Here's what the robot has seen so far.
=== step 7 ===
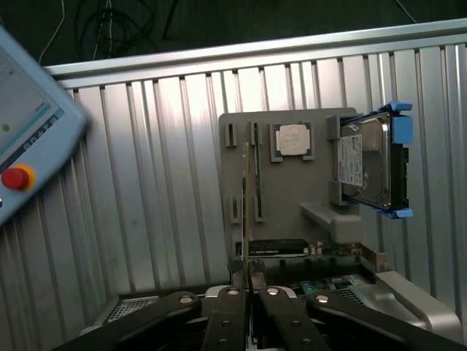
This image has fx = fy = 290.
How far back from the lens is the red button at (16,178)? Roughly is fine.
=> 38 centimetres.
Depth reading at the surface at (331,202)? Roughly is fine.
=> 43 centimetres.
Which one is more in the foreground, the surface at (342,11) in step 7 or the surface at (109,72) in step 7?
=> The surface at (109,72) in step 7.
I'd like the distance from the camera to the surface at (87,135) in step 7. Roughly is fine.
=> 43 centimetres.
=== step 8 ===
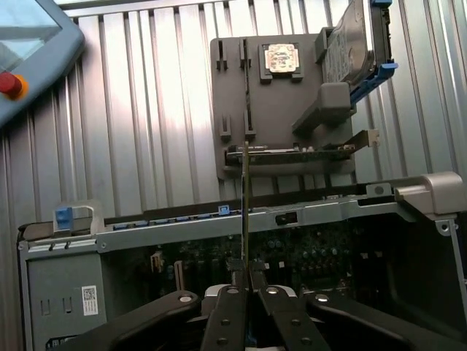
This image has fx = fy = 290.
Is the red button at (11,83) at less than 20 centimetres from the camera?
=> No.
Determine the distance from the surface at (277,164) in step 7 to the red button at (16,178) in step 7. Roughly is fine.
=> 36 centimetres.
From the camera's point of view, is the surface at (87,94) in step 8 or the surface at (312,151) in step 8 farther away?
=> The surface at (87,94) in step 8.
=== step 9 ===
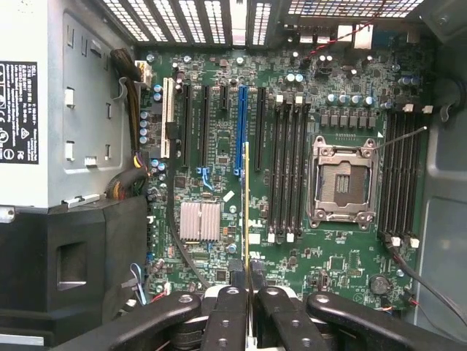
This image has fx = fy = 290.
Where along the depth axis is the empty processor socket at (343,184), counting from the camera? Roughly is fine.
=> 32 centimetres.
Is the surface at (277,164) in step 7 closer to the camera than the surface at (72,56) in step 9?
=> No.
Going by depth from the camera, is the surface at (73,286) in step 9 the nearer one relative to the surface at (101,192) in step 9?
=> Yes.
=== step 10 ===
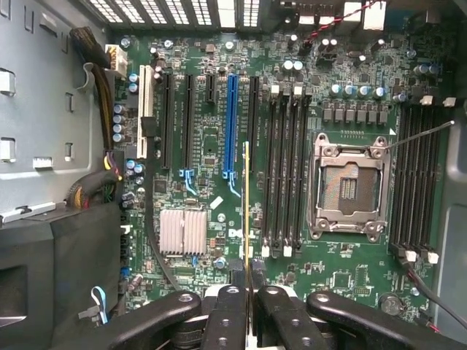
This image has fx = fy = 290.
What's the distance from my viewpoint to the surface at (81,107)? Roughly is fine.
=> 24 centimetres.
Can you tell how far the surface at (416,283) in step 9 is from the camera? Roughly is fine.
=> 32 centimetres.
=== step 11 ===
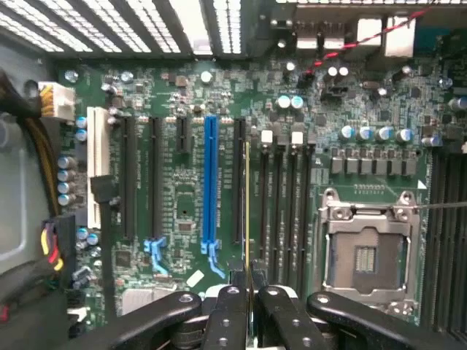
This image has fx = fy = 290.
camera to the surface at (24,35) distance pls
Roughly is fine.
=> 17 centimetres.
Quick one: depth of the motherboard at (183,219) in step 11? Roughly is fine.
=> 22 centimetres.
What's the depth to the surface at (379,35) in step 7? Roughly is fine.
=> 43 centimetres.
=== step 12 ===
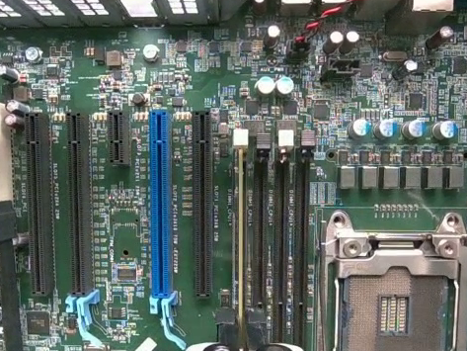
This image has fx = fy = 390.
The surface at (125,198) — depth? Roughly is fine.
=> 19 centimetres.
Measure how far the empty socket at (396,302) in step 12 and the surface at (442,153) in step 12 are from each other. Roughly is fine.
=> 8 centimetres.
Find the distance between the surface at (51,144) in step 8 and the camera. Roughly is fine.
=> 44 centimetres.
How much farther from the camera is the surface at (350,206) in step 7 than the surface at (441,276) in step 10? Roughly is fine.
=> 17 centimetres.
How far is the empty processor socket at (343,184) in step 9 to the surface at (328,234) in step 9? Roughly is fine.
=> 6 centimetres.
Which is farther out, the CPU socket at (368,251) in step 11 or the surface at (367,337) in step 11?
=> The CPU socket at (368,251) in step 11.
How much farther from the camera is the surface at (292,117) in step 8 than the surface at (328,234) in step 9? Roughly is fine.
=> 10 centimetres.
